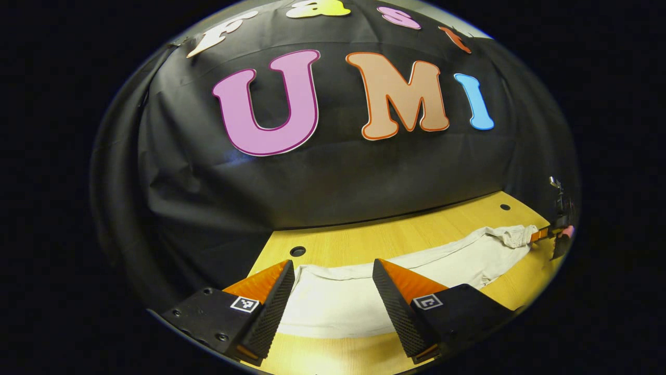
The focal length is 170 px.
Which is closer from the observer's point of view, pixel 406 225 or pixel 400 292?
pixel 400 292

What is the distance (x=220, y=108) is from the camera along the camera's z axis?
1.109ft

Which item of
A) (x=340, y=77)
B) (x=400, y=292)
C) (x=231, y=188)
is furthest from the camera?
(x=231, y=188)

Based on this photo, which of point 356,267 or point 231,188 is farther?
point 231,188

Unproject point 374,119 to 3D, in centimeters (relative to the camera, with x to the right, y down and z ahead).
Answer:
(10.6, -20.8, 38.1)

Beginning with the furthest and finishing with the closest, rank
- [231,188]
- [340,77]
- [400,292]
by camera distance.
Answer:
1. [231,188]
2. [340,77]
3. [400,292]

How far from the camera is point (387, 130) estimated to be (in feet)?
1.299

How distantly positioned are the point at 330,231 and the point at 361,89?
496 millimetres

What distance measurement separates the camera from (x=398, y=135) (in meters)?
0.405

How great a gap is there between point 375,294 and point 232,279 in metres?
0.566

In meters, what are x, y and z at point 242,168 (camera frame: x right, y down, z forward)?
(-0.263, -0.075, 0.429)

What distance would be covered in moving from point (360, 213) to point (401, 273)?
418 mm

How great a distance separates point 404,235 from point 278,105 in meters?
0.540

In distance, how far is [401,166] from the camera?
44.8 cm

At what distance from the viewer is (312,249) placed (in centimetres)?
46.7

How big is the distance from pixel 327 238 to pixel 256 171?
1.039ft

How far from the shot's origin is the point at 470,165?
44.5 cm

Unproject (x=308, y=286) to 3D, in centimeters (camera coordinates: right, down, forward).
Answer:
(-5.5, 24.7, 32.3)

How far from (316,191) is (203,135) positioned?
0.413 meters

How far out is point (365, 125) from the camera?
0.388 metres

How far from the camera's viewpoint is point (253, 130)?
0.378 meters

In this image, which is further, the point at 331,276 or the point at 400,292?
the point at 331,276

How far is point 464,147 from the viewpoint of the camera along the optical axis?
1.362 ft
